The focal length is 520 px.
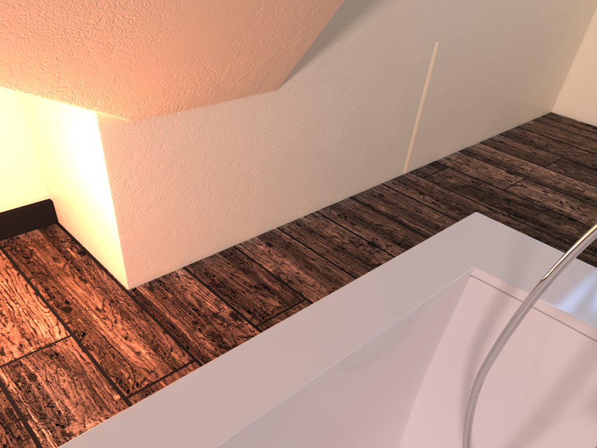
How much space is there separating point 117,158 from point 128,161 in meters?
0.03

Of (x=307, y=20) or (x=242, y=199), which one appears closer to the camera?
(x=307, y=20)

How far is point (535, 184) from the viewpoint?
2.49 metres

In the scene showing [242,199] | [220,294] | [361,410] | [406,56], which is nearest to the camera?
[361,410]

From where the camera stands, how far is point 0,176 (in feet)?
5.65

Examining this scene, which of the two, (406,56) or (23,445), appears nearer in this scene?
(23,445)

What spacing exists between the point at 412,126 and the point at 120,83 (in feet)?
4.84

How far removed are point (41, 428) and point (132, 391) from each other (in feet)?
0.72

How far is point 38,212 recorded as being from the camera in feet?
6.08

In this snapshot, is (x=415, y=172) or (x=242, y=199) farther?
(x=415, y=172)

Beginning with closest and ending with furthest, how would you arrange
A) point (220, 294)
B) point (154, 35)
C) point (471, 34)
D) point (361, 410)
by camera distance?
point (361, 410)
point (154, 35)
point (220, 294)
point (471, 34)

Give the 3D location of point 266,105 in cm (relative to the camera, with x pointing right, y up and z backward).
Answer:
(-10, 44, -163)

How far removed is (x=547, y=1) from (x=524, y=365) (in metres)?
2.47

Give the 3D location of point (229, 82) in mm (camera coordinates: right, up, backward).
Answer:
(-188, 444, -1414)

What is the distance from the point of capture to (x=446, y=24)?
6.82ft

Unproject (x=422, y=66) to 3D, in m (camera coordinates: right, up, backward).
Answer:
(0.51, 0.73, -2.11)

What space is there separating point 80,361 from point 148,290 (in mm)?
325

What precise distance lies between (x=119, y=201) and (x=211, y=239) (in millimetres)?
415

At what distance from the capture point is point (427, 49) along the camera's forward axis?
2076 millimetres

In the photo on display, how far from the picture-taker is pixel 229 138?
1599 millimetres

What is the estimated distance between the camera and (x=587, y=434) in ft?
2.25

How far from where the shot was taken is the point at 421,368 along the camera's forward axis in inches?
31.9

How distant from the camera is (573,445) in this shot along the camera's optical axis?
70 centimetres
